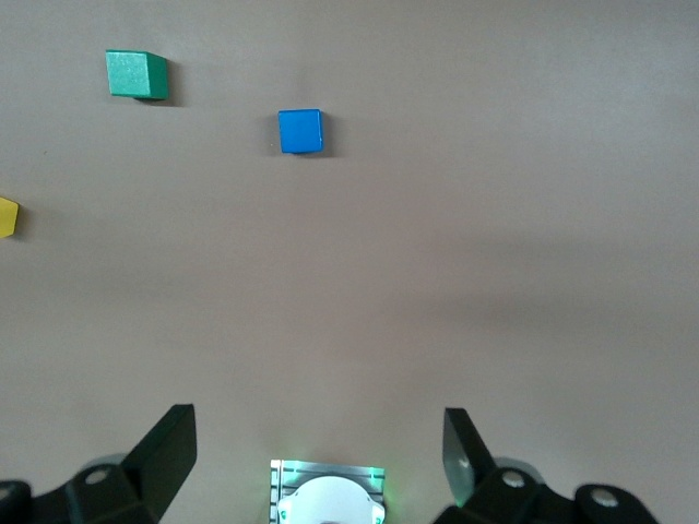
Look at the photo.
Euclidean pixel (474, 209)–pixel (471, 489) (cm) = 50.4
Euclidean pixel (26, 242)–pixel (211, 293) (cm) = 27.3
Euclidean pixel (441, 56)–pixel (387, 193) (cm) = 18.3
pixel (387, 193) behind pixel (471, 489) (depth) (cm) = 46.1
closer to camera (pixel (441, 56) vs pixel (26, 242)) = pixel (441, 56)
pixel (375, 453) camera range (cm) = 71.1
